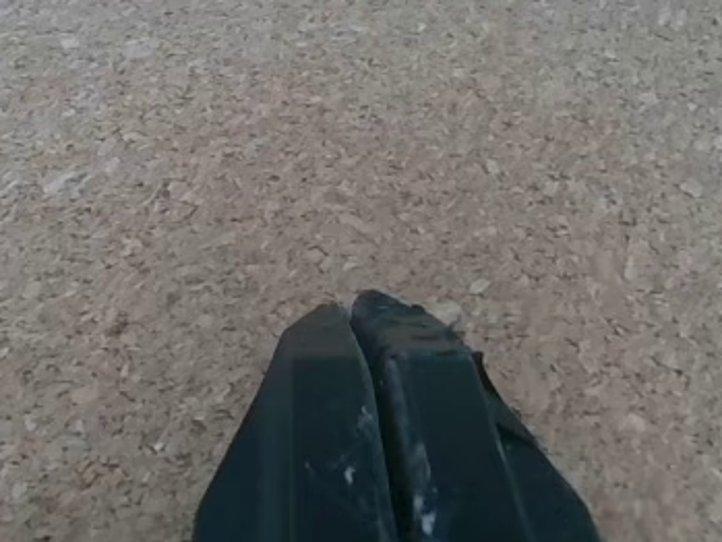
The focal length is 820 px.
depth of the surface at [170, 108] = 0.135 metres.
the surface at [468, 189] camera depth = 0.128 metres.
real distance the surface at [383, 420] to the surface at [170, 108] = 0.080 metres.
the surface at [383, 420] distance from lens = 0.074 metres.
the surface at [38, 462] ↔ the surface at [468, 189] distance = 0.073 metres.
